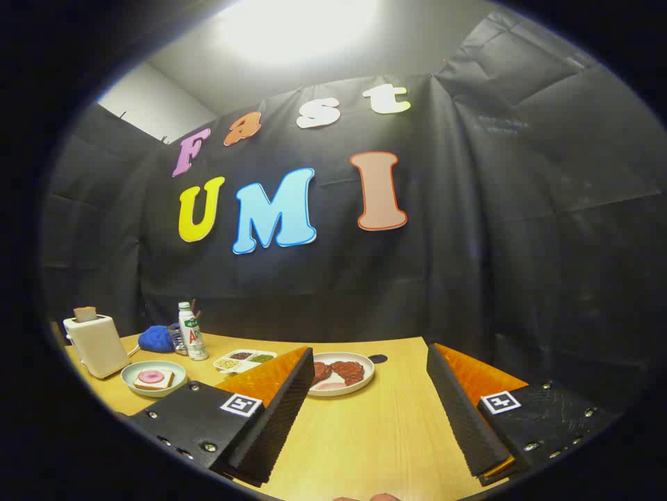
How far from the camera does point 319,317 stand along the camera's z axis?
23.66 inches

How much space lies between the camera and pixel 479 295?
18.30 inches

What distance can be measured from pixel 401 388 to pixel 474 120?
714 millimetres

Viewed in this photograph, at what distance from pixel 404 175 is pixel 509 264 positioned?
1.296ft

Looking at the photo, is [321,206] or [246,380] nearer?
[246,380]

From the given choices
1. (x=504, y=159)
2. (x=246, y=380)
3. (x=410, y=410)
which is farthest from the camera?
(x=504, y=159)

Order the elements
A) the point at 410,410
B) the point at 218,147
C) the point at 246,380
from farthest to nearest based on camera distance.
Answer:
the point at 218,147 > the point at 410,410 > the point at 246,380

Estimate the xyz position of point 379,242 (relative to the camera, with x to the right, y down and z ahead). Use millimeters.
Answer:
(117, -24, 579)

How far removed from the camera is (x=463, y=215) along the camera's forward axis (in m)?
0.509

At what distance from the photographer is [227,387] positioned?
2.90 inches

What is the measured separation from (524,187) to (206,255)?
1058mm

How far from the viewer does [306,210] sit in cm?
63.6

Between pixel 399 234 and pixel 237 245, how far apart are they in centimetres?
49.8

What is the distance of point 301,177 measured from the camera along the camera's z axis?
659 mm

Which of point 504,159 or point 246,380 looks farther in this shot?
point 504,159

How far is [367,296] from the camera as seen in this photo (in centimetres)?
57.3

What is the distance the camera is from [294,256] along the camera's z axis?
634mm

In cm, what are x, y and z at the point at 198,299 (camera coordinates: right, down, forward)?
(-52.7, 20.2, 74.4)

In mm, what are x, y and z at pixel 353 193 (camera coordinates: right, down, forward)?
(52, -179, 601)

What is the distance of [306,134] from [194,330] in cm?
72.2

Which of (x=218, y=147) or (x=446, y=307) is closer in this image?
(x=446, y=307)

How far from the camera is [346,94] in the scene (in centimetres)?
56.7

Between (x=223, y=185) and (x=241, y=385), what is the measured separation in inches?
33.83
